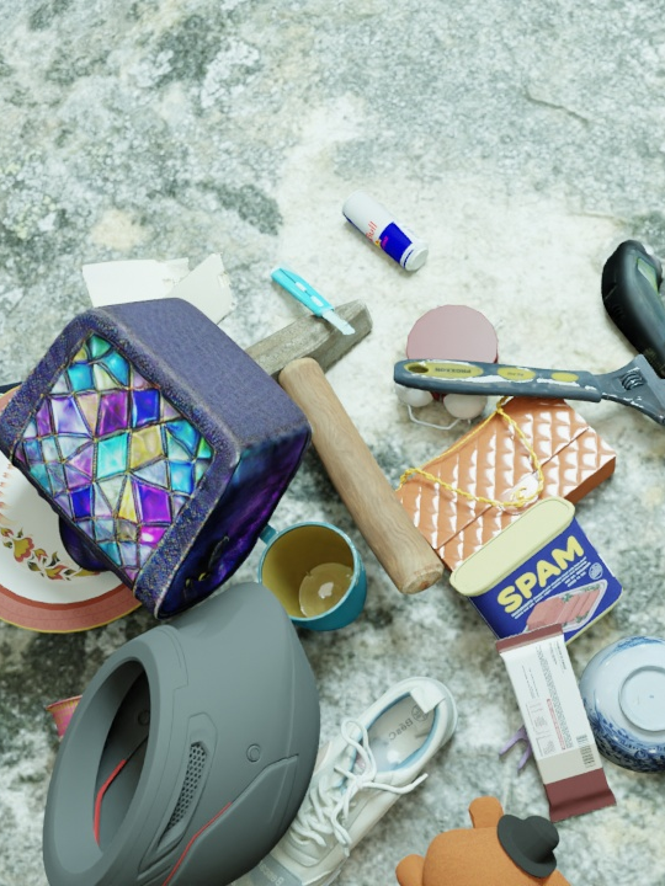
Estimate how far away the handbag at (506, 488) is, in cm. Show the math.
Edge pixels: (423, 535), (584, 419)
Actual size across the view ≈ 17.4 cm
Size in pixels = √((584 - 423)² + (535 - 419)²) = 198 px
Focal length ≈ 1130 px
Depth = focal length × actual size / size in pixels = 1130 × 17.4 / 198 = 99.3 cm
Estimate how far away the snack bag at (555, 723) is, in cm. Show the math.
Edge pixels: (526, 632), (583, 814)
Actual size across the view ≈ 15.4 cm
Size in pixels = √((583 - 526)² + (814 - 632)²) = 191 px
Depth = focal length × actual size / size in pixels = 1130 × 15.4 / 191 = 91.1 cm
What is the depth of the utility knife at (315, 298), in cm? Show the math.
Edge pixels: (274, 268), (352, 334)
Actual size across the view ≈ 9.6 cm
Size in pixels = √((352 - 274)² + (334 - 268)²) = 102 px
Depth = focal length × actual size / size in pixels = 1130 × 9.6 / 102 = 106.4 cm
